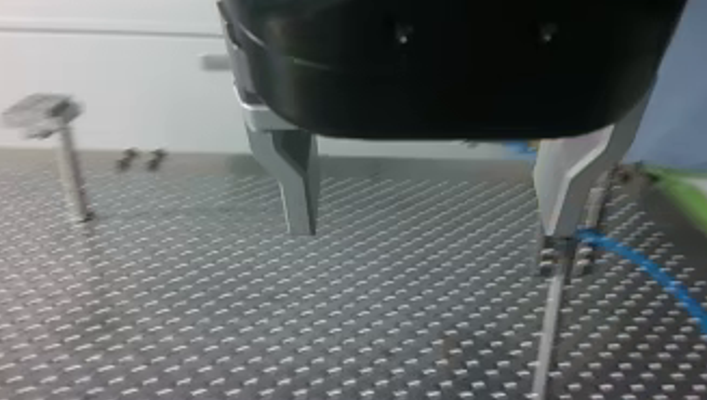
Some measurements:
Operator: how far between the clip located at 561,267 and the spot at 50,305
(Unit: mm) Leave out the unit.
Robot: 351
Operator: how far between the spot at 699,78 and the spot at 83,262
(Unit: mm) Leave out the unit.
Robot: 851
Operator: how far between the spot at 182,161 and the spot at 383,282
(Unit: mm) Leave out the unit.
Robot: 306
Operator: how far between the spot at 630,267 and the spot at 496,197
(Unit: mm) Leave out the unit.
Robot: 154
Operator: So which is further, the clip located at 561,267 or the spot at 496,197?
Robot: spot at 496,197
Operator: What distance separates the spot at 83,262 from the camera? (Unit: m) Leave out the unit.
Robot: 0.52
